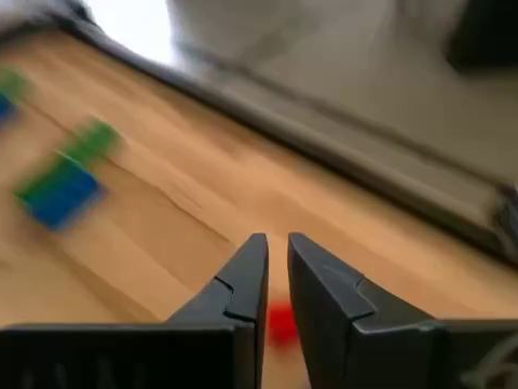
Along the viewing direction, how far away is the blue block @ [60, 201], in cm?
32.3 cm
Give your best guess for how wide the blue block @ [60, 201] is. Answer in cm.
3.2 cm
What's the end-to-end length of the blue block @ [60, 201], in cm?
6.0 cm
